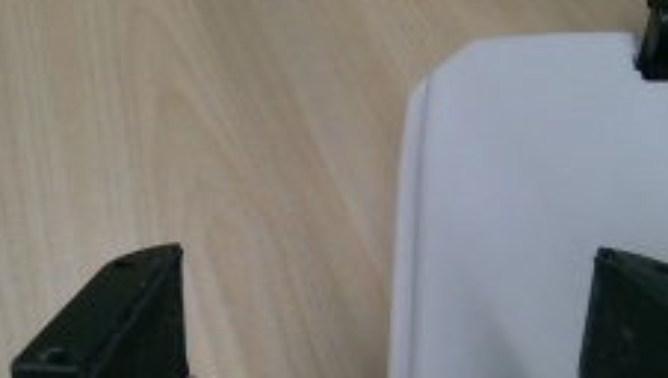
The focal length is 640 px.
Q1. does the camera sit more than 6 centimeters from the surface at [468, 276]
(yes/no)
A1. Yes.

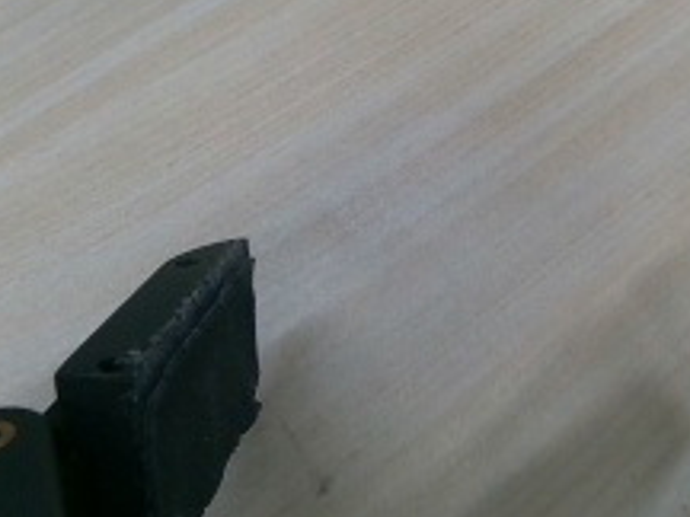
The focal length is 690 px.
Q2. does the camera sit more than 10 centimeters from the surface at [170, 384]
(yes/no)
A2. No.

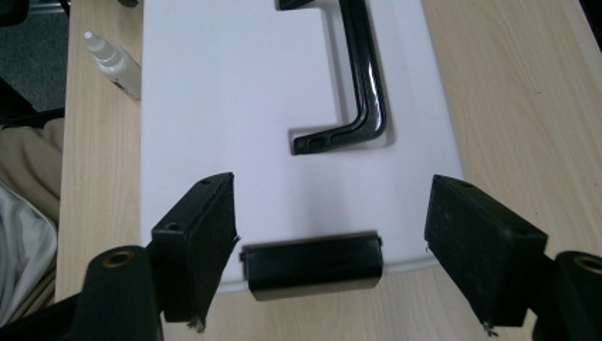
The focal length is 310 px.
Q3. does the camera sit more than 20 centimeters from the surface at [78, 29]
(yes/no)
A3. Yes.

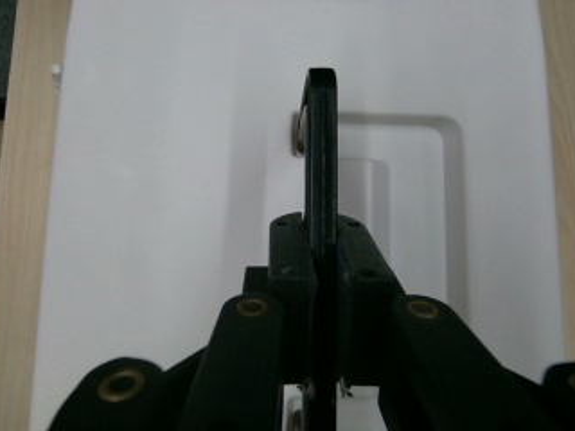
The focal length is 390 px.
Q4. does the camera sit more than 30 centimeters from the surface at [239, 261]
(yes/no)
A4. No.

